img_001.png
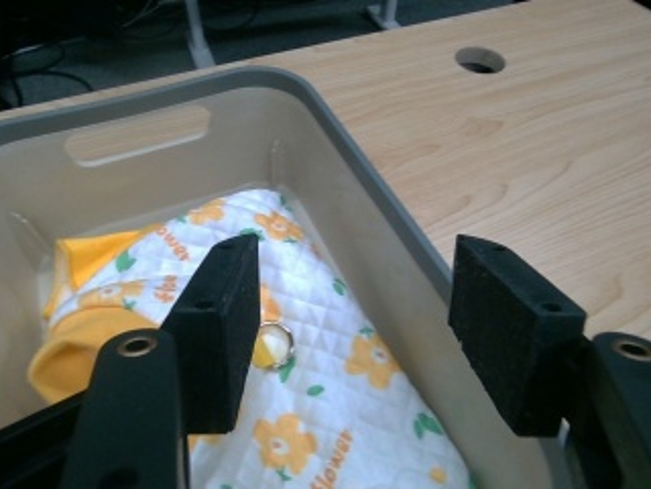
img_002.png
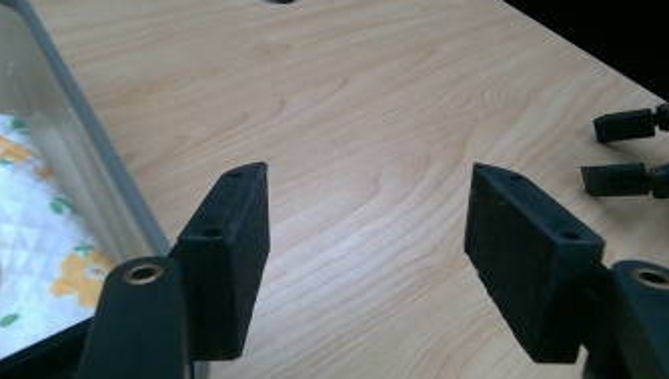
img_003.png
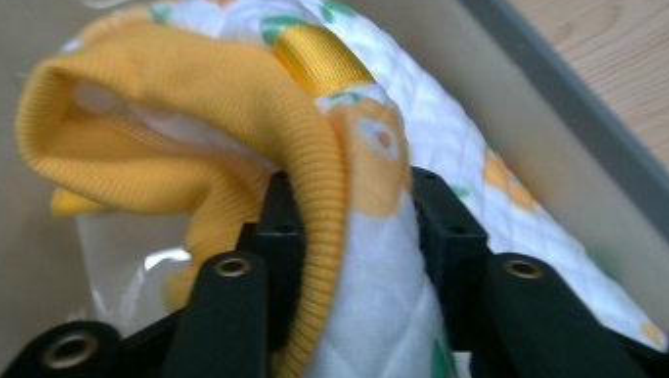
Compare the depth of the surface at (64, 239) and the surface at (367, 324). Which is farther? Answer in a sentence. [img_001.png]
My answer is the surface at (64, 239).
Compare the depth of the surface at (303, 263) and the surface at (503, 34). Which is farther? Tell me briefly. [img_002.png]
The surface at (503, 34), I'd say.
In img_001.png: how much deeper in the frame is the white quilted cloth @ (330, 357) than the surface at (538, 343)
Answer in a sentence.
The white quilted cloth @ (330, 357) sits 0.142 metres further back.
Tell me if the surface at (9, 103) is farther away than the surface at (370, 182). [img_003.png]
yes
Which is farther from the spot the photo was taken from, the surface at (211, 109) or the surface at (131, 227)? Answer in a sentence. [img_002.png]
I think the surface at (211, 109).
